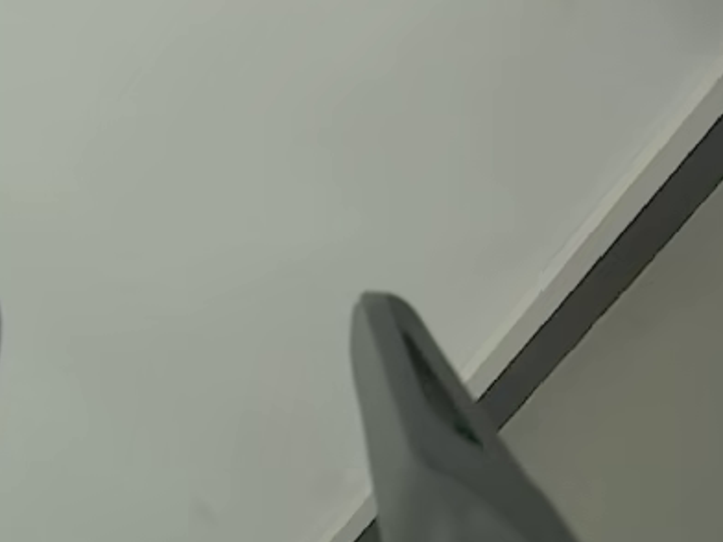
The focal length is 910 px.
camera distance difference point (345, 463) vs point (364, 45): 22 cm
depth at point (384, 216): 73 cm
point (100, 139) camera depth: 65 cm
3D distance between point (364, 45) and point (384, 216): 14 cm
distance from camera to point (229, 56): 64 cm
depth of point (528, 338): 81 cm
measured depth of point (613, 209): 76 cm
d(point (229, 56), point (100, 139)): 11 cm
